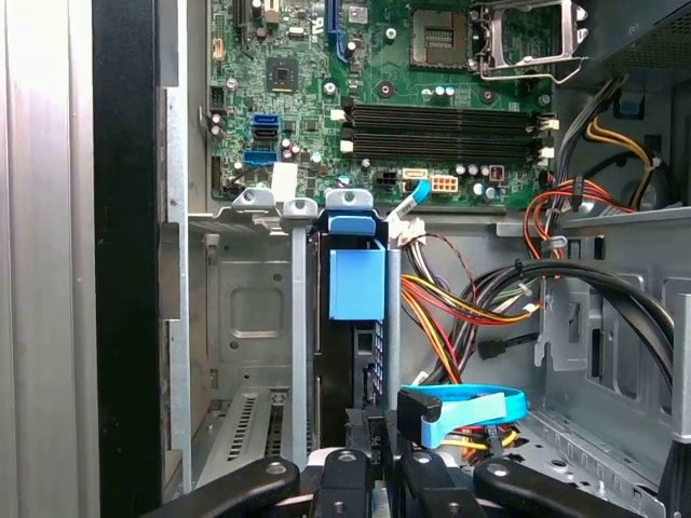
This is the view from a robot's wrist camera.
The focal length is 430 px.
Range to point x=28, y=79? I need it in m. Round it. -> 0.29 m.
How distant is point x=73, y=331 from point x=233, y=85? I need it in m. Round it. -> 0.20 m.
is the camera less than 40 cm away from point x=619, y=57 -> Yes.
